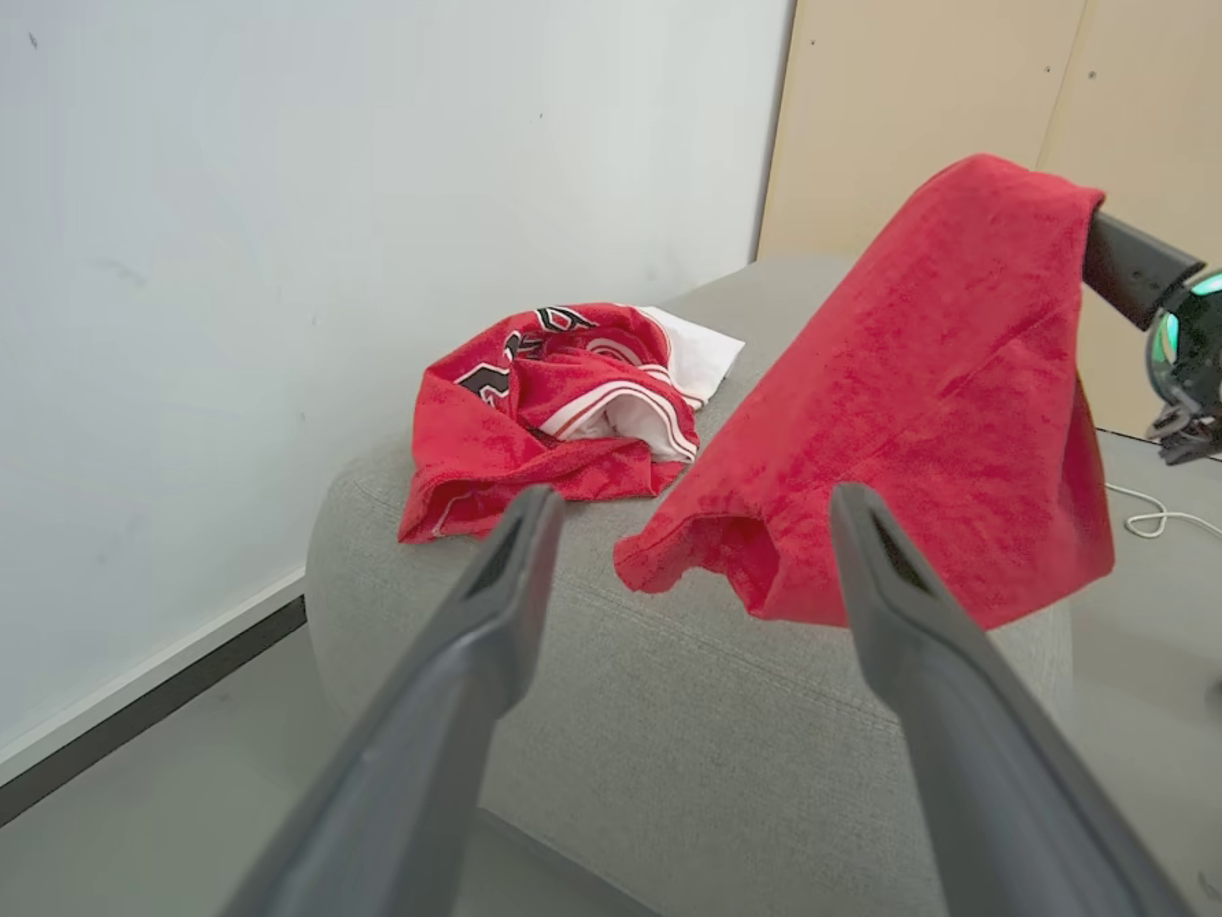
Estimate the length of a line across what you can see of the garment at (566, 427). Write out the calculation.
True size ≈ 13.8 cm
Edge pixels: (539, 309), (584, 499)
Size in the image = √((584 − 539)² + (499 − 309)²) = 195 px
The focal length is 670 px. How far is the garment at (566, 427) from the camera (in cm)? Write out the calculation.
Depth = focal length × true size / size in the image = 670 × 13.8 / 195 = 47.4 cm
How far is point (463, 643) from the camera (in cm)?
7.6
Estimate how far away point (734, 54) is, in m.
1.288
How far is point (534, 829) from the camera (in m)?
0.488
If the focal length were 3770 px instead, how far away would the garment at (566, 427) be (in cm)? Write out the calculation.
Depth = focal length × true size / size in the image = 3770 × 13.8 / 195 = 266.8 cm
